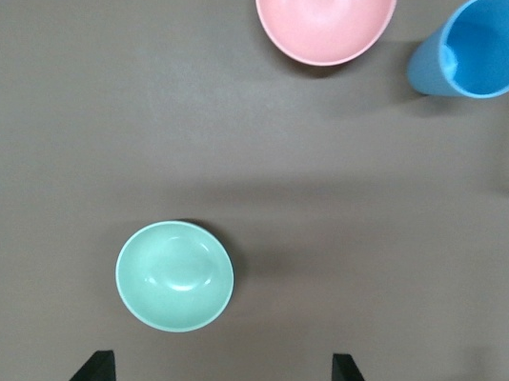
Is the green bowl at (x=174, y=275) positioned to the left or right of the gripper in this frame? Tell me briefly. The green bowl at (x=174, y=275)? left.
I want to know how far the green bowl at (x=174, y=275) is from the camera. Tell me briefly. About 0.473 meters from the camera.
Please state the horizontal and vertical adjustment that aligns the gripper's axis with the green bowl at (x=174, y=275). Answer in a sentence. Move 0.084 meters left and 0.038 meters down.
